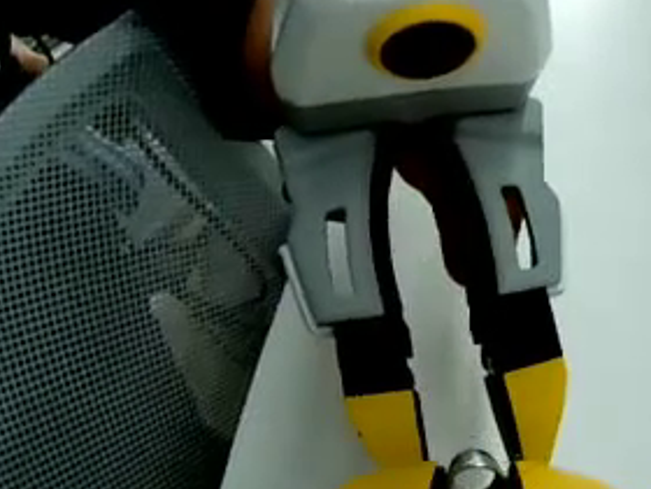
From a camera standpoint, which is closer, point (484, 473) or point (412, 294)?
point (484, 473)

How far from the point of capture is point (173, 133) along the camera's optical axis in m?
0.253

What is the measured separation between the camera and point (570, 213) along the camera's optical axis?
0.910 feet

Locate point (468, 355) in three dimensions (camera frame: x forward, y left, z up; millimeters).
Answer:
(242, -72, -58)

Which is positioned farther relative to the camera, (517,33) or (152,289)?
(152,289)

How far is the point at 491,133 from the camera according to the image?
0.466 ft

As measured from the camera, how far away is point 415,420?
0.142 meters

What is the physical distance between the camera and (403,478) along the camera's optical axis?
0.319 feet

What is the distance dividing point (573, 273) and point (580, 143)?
0.112m

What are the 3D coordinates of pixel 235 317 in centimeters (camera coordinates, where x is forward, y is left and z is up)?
(29.5, 5.6, -4.4)

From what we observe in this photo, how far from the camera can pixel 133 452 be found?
22.6 cm

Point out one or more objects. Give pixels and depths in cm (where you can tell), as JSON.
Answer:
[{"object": "spring", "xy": [470, 487], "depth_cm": 10.8}, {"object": "mesh chair", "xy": [77, 357]}]

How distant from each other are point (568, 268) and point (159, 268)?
22.9 cm

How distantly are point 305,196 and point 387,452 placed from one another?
0.272 ft

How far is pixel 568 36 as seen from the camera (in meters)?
0.386

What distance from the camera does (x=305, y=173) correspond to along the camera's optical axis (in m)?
0.154

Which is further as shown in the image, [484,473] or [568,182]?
[568,182]

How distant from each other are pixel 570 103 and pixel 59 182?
34.8cm
